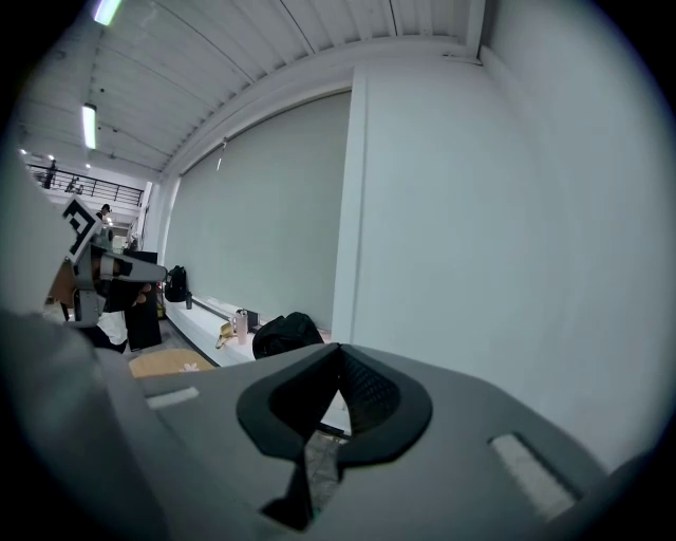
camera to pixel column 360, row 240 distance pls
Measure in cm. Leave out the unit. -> 68.7
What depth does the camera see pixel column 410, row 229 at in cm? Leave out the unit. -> 61.8
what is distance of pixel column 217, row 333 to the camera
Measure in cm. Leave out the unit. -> 113.2
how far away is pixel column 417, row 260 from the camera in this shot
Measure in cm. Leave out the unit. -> 60.6
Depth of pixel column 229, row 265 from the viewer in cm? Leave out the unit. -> 129.3
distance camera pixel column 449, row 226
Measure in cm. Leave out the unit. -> 56.3
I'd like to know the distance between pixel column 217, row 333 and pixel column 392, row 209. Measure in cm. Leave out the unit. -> 161.0
